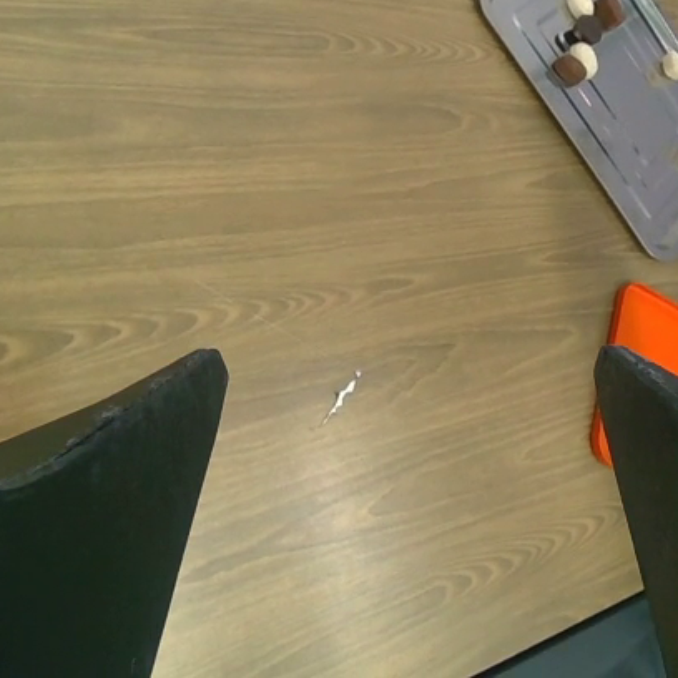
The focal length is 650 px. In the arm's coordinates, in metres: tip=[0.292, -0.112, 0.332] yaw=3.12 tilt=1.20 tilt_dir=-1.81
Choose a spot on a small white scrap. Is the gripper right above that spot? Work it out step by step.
Small white scrap: at (344, 394)
Spot straight below the gripper: (177, 424)
Offset right in the image: about 0.119 m
Offset up in the image: about 0.025 m
Image right, in the arm's axes = (cos(yaw), sin(yaw)) = (cos(3.12), sin(3.12)) = (-1.000, 0.022)
Image up, in the arm's axes = (-sin(yaw), cos(yaw)) = (-0.022, -1.000)
Move = offset right * image right + offset up * image up = 0.119 * (-1.000, 0.022) + 0.025 * (-0.022, -1.000) = (-0.120, -0.022) m
New position = tip + move = (0.292, -0.112) + (-0.120, -0.022) = (0.172, -0.134) m
Distance to move = sqrt((-0.120)^2 + (-0.022)^2) = 0.122 m
Lined up (within 0.02 m)? 0.122 >= 0.02, so no
